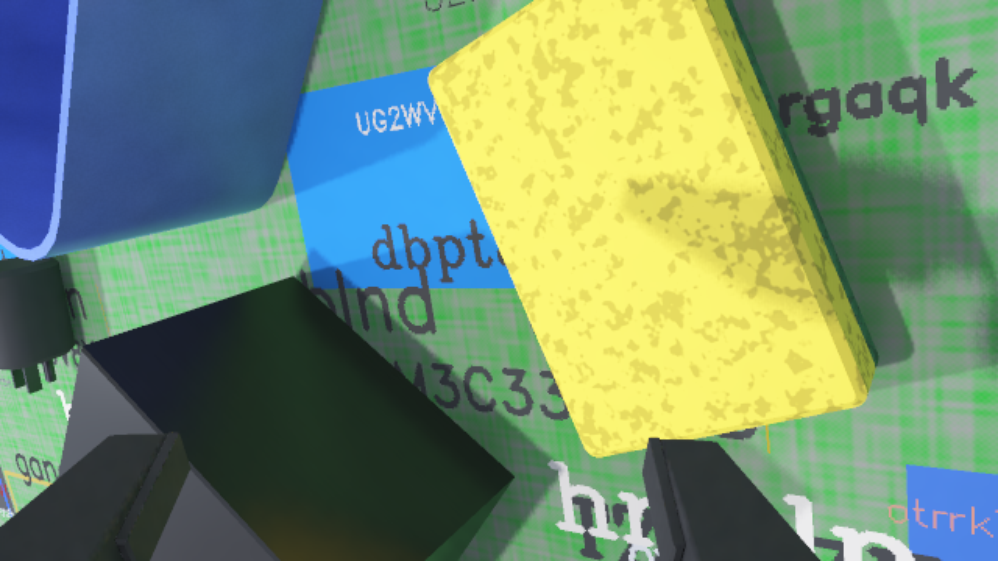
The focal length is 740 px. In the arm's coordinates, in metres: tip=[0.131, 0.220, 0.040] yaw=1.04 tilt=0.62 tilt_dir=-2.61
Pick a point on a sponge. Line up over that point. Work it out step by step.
Sponge: at (654, 220)
Going straight down, the gripper lands at: (647, 285)
Offset right in the picture ≈ 0.000 m
Offset up in the picture ≈ 0.015 m
Picture right, in the arm's axes = (cos(yaw), sin(yaw)) = (cos(1.04), sin(1.04)) = (0.506, 0.862)
Picture up, in the arm's axes = (-sin(yaw), cos(yaw)) = (-0.862, 0.506)
Move = offset right × picture right + offset up × picture up = 0.000 × (0.506, 0.862) + 0.015 × (-0.862, 0.506) = (-0.013, 0.008) m
Goal = tip + move = (0.131, 0.220) + (-0.013, 0.008) = (0.118, 0.228) m
Distance to move = √((-0.013)² + 0.008²) = 0.015 m
Lined up already (within 0.02 m)? 0.015 < 0.02, so yes
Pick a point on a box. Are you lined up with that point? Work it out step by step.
Box: at (286, 435)
Going straight down, the gripper lands at: (647, 285)
Offset right in the picture ≈ -0.096 m
Offset up in the picture ≈ -0.056 m
Picture right, in the arm's axes = (cos(yaw), sin(yaw)) = (cos(1.04), sin(1.04)) = (0.506, 0.862)
Picture up, in the arm's axes = (-sin(yaw), cos(yaw)) = (-0.862, 0.506)
Move = offset right × picture right + offset up × picture up = -0.096 × (0.506, 0.862) + (-0.056) × (-0.862, 0.506) = (0.000, -0.111) m
Goal = tip + move = (0.131, 0.220) + (0.000, -0.111) = (0.131, 0.109) m
Distance to move = √(0.000² + (-0.111)²) = 0.111 m
Lined up (within 0.02 m)? 0.111 ≥ 0.02, so no
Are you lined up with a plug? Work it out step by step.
Plug: at (33, 320)
Going straight down, the gripper lands at: (647, 285)
Offset right in the picture ≈ -0.298 m
Offset up in the picture ≈ -0.073 m
Picture right, in the arm's axes = (cos(yaw), sin(yaw)) = (cos(1.04), sin(1.04)) = (0.506, 0.862)
Picture up, in the arm's axes = (-sin(yaw), cos(yaw)) = (-0.862, 0.506)
Move = offset right × picture right + offset up × picture up = -0.298 × (0.506, 0.862) + (-0.073) × (-0.862, 0.506) = (-0.088, -0.294) m
Goal = tip + move = (0.131, 0.220) + (-0.088, -0.294) = (0.043, -0.074) m
Distance to move = √((-0.088)² + (-0.294)²) = 0.307 m
Lined up (within 0.02 m)? 0.307 ≥ 0.02, so no
